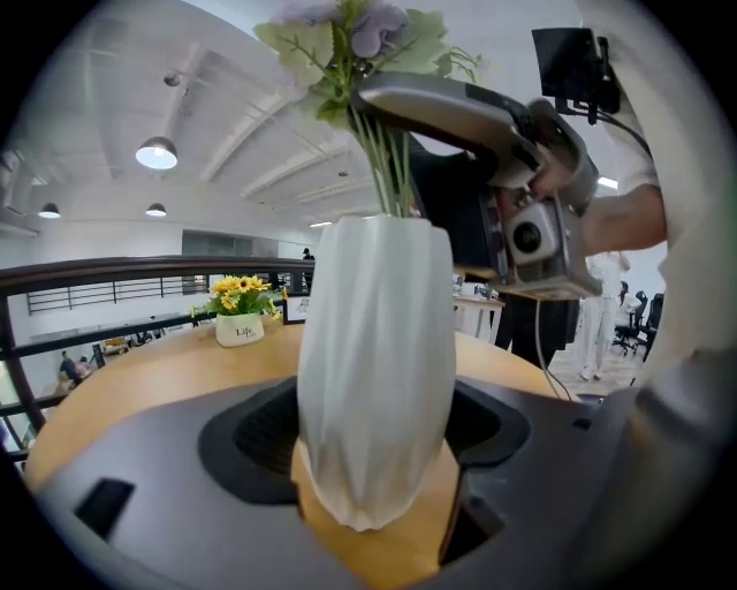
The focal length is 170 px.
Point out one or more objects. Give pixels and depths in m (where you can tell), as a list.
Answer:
- thin green stems (387, 175)
- tall white faceted vase (378, 368): 0.070 m

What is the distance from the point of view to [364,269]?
7.4 cm

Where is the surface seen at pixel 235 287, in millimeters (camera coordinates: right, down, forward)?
(-298, -16, 336)

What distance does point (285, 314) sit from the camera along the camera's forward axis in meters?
0.537

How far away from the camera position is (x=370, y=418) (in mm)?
69

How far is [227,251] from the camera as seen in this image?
4211 mm

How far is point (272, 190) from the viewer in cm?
404.3

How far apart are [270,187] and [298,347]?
17.155ft

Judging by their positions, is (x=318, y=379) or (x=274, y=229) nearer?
(x=318, y=379)

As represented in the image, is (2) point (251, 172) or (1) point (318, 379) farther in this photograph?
(2) point (251, 172)

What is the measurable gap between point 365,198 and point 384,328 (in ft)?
17.146

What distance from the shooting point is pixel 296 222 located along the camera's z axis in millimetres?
5578

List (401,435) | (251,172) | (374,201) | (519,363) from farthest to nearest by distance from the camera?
1. (374,201)
2. (251,172)
3. (519,363)
4. (401,435)

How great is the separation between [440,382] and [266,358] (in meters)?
0.365

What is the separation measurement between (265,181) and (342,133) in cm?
252.0

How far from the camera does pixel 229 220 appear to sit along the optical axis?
3978 mm

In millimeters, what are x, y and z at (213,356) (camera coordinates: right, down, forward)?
(-333, 134, 290)

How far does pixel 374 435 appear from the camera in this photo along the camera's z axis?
2.71 inches
